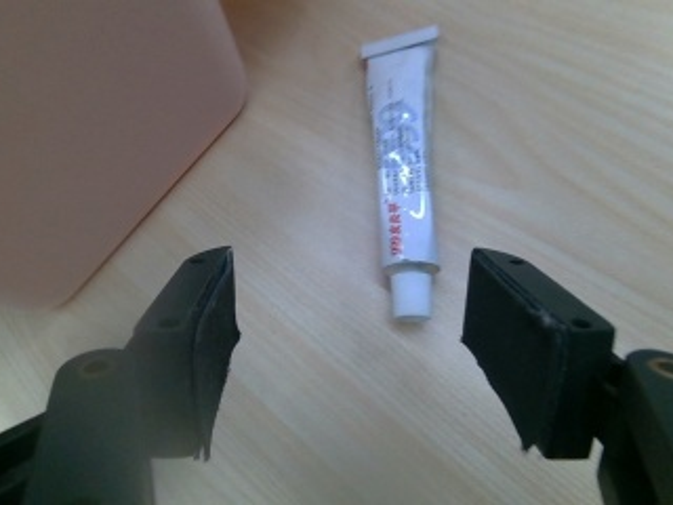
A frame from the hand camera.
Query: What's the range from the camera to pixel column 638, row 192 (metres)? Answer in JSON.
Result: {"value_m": 0.187}
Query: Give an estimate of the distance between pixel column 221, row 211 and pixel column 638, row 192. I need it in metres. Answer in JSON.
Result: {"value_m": 0.172}
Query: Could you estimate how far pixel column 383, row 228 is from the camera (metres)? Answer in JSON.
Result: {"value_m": 0.178}
